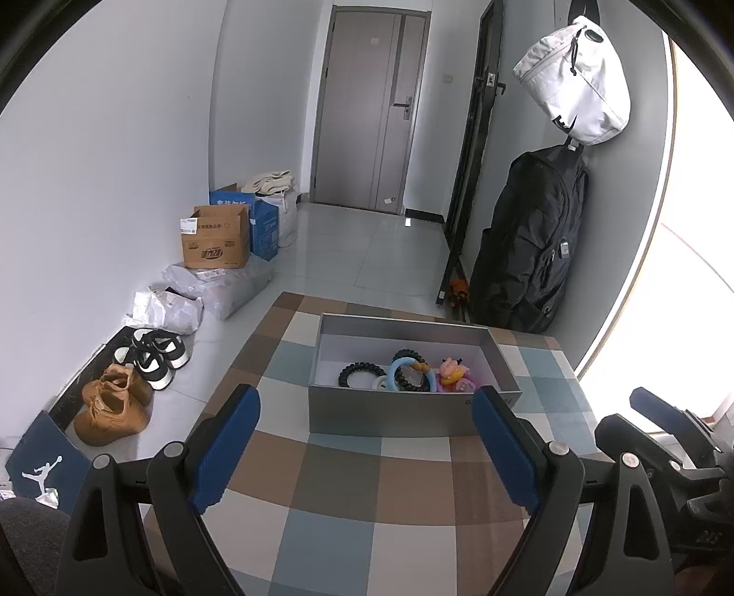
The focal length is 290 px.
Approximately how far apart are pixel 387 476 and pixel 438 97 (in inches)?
102.36

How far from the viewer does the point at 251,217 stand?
1208 millimetres

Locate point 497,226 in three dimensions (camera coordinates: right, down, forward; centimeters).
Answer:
(30.4, -17.0, 61.3)

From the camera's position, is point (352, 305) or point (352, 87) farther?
point (352, 87)

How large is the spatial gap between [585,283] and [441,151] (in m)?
2.136

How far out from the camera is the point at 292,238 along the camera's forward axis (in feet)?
5.618

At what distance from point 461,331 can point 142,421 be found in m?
0.794

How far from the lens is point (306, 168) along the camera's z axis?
2.392 metres

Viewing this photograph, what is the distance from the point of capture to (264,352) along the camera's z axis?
1.010ft

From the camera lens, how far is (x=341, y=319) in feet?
0.941

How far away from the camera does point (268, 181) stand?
1.349m

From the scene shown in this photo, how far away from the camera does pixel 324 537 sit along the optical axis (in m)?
0.151

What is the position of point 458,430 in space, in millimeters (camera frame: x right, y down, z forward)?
(86, 122, 239)

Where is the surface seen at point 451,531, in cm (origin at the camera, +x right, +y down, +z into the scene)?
(6.6, 17.7, 16.0)

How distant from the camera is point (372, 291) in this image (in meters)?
1.329

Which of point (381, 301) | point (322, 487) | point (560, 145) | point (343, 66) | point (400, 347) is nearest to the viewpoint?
point (322, 487)

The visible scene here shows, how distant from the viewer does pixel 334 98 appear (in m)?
2.068

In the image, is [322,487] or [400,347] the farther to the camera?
[400,347]

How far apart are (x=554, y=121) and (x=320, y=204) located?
2370 millimetres

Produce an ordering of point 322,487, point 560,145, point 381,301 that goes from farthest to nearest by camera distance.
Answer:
point 381,301 → point 560,145 → point 322,487

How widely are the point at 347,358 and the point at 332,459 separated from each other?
11.9cm

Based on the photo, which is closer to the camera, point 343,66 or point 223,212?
point 223,212

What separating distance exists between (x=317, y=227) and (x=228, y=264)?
1.029 m
